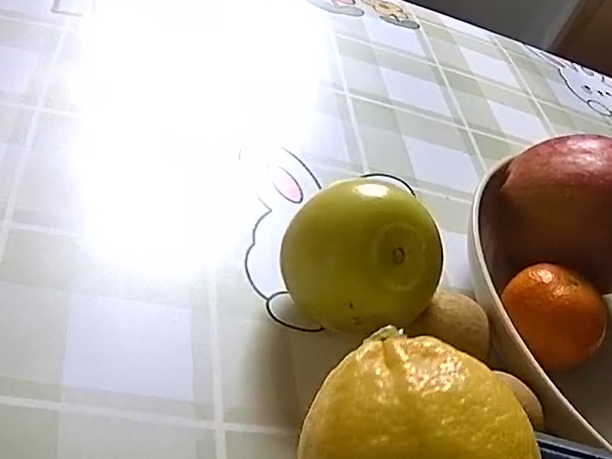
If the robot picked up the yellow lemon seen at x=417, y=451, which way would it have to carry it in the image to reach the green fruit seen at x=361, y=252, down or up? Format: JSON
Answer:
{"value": "up"}
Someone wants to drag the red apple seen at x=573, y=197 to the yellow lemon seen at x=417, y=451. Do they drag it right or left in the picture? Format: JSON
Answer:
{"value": "left"}
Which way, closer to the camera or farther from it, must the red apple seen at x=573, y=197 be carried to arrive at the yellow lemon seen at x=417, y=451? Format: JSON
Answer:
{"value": "closer"}
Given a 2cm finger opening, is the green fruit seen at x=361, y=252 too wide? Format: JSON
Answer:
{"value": true}
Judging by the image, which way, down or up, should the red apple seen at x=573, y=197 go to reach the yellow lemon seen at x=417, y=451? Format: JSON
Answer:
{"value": "down"}
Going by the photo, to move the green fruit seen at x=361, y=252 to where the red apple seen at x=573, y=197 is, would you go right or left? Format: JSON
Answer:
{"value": "right"}
